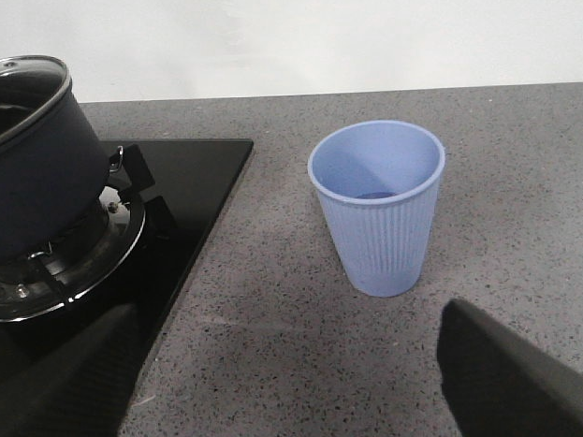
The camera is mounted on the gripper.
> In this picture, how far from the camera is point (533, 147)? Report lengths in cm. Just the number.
42.7
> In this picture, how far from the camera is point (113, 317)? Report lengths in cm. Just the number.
10.2
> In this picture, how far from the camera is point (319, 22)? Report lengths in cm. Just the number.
49.6
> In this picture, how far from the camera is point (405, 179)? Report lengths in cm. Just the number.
31.8
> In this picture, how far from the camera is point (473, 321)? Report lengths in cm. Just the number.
10.0
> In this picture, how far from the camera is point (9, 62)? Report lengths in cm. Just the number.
37.2
